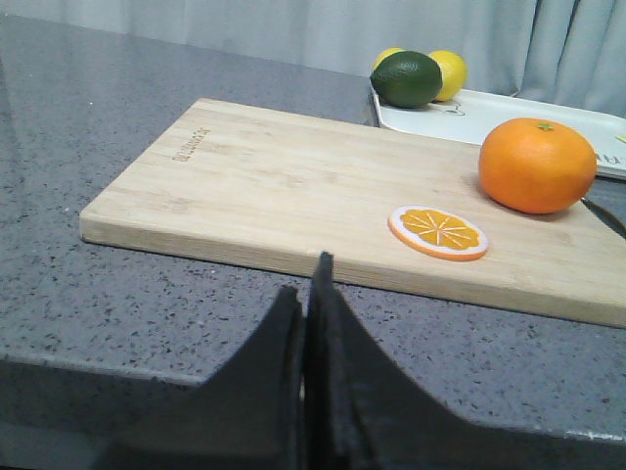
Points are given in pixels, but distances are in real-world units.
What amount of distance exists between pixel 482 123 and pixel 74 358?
0.536 metres

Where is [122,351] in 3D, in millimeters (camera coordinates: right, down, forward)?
(-76, 55, 193)

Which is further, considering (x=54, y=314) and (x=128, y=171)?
(x=128, y=171)

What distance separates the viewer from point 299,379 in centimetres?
9.8

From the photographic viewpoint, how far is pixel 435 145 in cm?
43.9

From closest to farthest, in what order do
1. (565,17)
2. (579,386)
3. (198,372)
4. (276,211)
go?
(198,372) → (579,386) → (276,211) → (565,17)

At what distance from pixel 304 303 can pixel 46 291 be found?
0.117 meters

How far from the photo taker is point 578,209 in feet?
1.180

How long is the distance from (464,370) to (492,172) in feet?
0.538

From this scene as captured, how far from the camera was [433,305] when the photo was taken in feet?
0.824

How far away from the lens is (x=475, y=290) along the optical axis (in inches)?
10.00

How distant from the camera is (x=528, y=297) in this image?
10.01 inches

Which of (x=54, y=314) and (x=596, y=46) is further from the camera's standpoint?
(x=596, y=46)

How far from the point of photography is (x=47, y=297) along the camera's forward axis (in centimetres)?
21.3

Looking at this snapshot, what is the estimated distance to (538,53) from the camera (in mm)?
728

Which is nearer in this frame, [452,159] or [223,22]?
[452,159]

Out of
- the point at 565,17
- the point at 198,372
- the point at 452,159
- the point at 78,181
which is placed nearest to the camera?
the point at 198,372

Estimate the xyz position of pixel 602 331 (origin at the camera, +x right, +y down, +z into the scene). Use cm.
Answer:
(15.2, 6.2, 25.6)

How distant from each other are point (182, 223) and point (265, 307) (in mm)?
66

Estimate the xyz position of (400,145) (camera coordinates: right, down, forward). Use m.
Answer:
(0.077, -0.060, 0.427)

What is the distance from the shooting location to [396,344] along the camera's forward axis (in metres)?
0.221

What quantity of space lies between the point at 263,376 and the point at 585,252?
0.931 ft

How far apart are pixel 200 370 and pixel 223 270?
6.8cm
